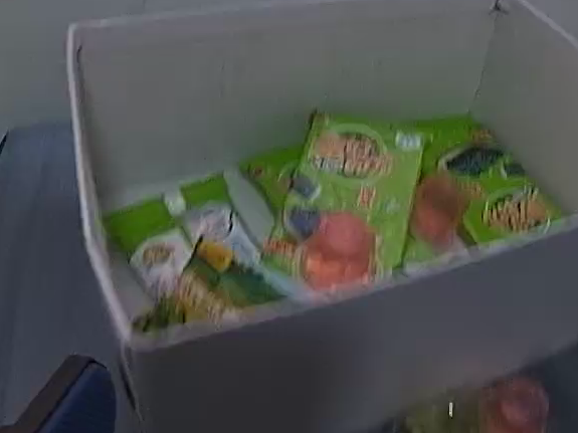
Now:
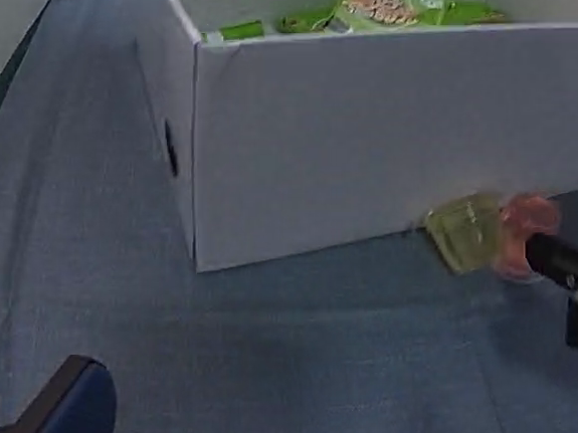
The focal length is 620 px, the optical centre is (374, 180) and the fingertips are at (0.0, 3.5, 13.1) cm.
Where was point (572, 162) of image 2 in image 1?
[566, 325]
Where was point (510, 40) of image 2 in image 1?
[484, 265]
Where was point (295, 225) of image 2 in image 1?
out of view
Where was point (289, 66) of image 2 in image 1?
[232, 345]
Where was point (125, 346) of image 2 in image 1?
out of view
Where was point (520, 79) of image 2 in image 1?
[502, 290]
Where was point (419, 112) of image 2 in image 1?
[388, 344]
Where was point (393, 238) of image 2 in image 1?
out of view
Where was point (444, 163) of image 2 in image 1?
[423, 363]
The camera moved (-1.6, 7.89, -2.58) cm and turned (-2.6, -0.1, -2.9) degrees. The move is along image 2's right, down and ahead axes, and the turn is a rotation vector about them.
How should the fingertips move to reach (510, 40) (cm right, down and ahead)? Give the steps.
Match in image 1: (484, 265)
Lens distortion: small
Corrected for the turn = (484, 265) rotated by (2.6, 0.1, 2.9) degrees = (481, 242)
Shift in y = 242 - 40 = 202 px
Pixels from centre = 242 - 180 = 62 px
Depth = (focal length * move down - pixels from centre * move ahead) / shift = (620 * 7.89 - 62 * (-2.58)) / 202 = (4891.8 - (-159.96)) / 202 = 5051.76 / 202 = 25.0 cm
Right of the camera: about 5.7 cm
Down from the camera: about -5.9 cm
Offset = (right, down, depth) - fingertips = (5.7, -5.9, 25.0) - (0.0, 3.5, 13.1) = (5.7, -9.4, 11.9) cm
Between the fingers? no
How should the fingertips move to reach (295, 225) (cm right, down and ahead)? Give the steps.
Match in image 1: out of view, so can't triangulate
Depth by eye: about 27.3 cm
Right of the camera = (x - centre x) * depth / focal length = (295 - 374) * 27.3 / 620 = -3.5 cm
Down from the camera = (y - centre y) * depth / focal length = (225 - 180) * 27.3 / 620 = 2.0 cm
Offset = (right, down, depth) - fingertips = (-3.5, 2.0, 27.3) - (0.0, 3.5, 13.1) = (-3.5, -1.5, 14.2) cm
Between the fingers? no
